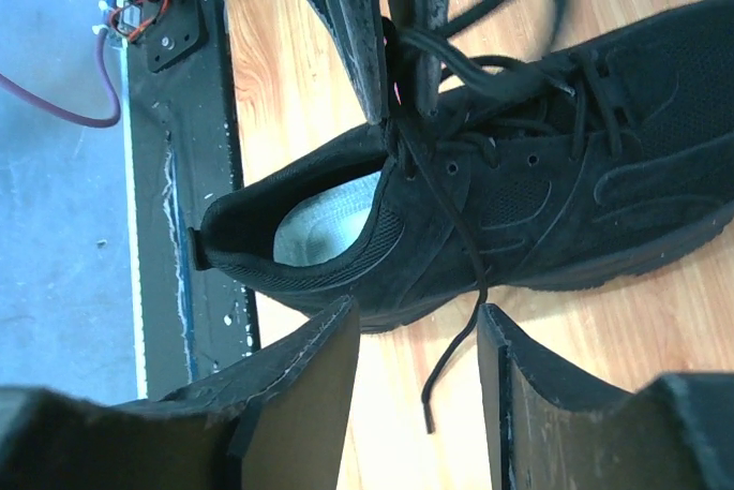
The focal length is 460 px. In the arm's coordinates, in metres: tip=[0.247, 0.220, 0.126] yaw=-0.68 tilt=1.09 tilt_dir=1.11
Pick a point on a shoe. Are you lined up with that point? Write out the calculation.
Shoe: pixel (551, 190)
Going straight down, the gripper lands at: (506, 319)
Error right in the image ~ 0.038 m
Error up in the image ~ 0.047 m
Image right, in the arm's axes = (cos(yaw), sin(yaw)) = (cos(-0.68), sin(-0.68)) = (0.778, -0.629)
Image up, in the arm's axes = (-sin(yaw), cos(yaw)) = (0.629, 0.778)
Move = error right * image right + error up * image up = 0.038 * (0.778, -0.629) + 0.047 * (0.629, 0.778) = (0.059, 0.013) m
Target = tip + move = (0.247, 0.220) + (0.059, 0.013) = (0.306, 0.233) m
Length of the move = sqrt(0.059**2 + 0.013**2) = 0.060 m
Lined up (within 0.02 m)? 0.060 >= 0.02, so no
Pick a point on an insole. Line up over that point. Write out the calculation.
Insole: pixel (320, 227)
Going straight down, the gripper lands at: (506, 319)
Error right in the image ~ -0.091 m
Error up in the image ~ 0.049 m
Image right, in the arm's axes = (cos(yaw), sin(yaw)) = (cos(-0.68), sin(-0.68)) = (0.778, -0.629)
Image up, in the arm's axes = (-sin(yaw), cos(yaw)) = (0.629, 0.778)
Move = error right * image right + error up * image up = -0.091 * (0.778, -0.629) + 0.049 * (0.629, 0.778) = (-0.040, 0.095) m
Target = tip + move = (0.247, 0.220) + (-0.040, 0.095) = (0.207, 0.315) m
Length of the move = sqrt((-0.040)**2 + 0.095**2) = 0.103 m
Lined up before moving (within 0.02 m)? 0.103 >= 0.02, so no
